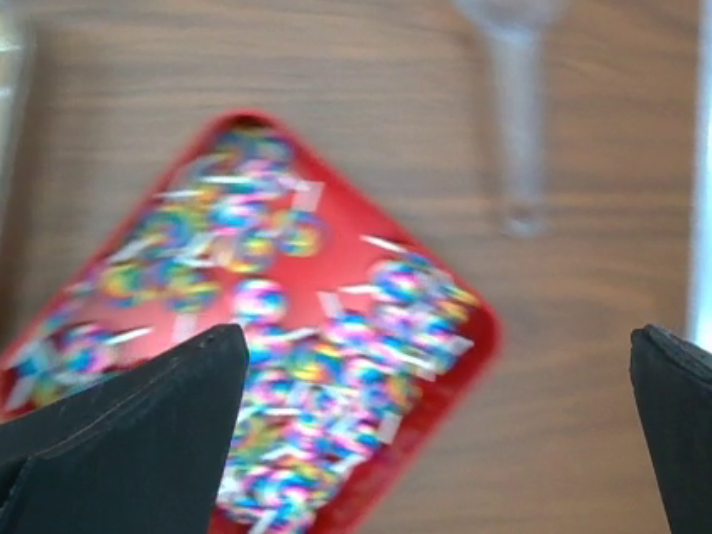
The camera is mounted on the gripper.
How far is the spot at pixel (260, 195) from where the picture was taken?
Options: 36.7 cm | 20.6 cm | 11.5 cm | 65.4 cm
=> 36.7 cm
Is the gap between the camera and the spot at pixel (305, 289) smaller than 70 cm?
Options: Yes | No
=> Yes
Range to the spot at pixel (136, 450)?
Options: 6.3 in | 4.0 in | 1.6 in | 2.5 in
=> 4.0 in
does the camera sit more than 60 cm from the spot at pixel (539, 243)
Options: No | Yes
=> No
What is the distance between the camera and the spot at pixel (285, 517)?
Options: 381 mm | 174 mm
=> 381 mm
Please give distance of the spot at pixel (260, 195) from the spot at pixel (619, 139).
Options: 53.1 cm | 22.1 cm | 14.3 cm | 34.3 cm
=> 22.1 cm
